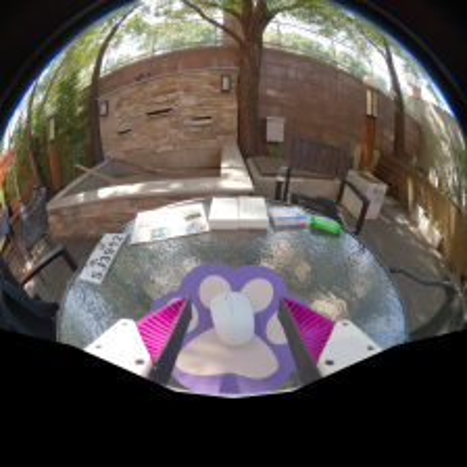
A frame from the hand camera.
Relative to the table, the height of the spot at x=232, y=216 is 2.6 centimeters.
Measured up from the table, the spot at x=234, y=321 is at 5.5 centimeters.
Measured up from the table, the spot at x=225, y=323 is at 5.2 centimeters.
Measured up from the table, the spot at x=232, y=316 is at 5.7 centimeters.
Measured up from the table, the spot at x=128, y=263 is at 0.0 centimeters.
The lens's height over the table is 28.0 centimeters.
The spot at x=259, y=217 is 2.5 centimeters above the table.
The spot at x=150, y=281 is 0.0 centimeters above the table.
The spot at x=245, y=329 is 4.8 centimeters above the table.
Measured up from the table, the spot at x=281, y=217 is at 1.6 centimeters.
